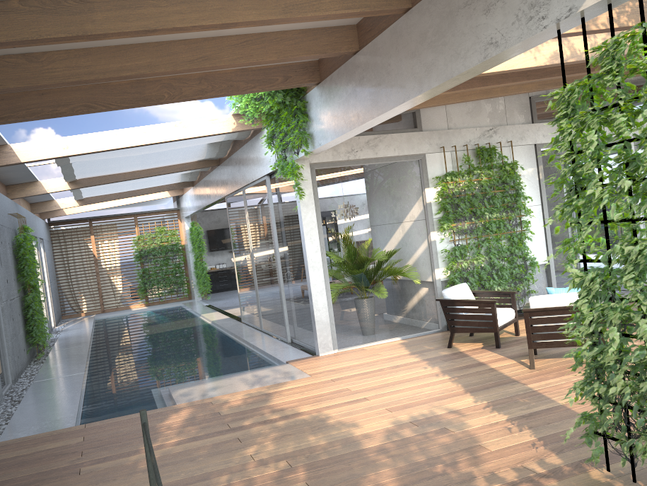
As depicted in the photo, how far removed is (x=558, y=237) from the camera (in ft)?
33.0

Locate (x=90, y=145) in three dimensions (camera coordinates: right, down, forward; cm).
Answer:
(-329, -138, 895)

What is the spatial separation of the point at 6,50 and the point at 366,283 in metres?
5.41

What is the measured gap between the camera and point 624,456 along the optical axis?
3738 mm

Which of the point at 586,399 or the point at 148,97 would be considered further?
the point at 148,97

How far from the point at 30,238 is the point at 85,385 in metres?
3.59

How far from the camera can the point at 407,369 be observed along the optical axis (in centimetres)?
718

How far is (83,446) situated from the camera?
19.2ft

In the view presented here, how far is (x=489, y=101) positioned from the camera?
9.66 meters

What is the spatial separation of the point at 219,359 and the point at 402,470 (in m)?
5.97

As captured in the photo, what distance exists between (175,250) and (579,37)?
628 inches

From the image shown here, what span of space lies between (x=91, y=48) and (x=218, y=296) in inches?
636

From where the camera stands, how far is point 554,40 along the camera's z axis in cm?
731

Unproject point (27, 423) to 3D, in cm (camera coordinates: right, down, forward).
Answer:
(-331, 201, 705)

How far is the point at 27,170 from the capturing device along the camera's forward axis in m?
11.1

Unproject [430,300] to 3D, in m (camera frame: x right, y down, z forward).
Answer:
(1.59, 0.85, 9.27)

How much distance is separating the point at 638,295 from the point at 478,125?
21.8 ft

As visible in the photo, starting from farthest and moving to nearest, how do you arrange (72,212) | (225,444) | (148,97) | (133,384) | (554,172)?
(72,212), (554,172), (133,384), (148,97), (225,444)

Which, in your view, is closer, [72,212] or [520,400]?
[520,400]

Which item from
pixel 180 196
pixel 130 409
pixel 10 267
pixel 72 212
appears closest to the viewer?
pixel 130 409

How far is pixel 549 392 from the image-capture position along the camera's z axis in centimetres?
561

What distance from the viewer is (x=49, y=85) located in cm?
531
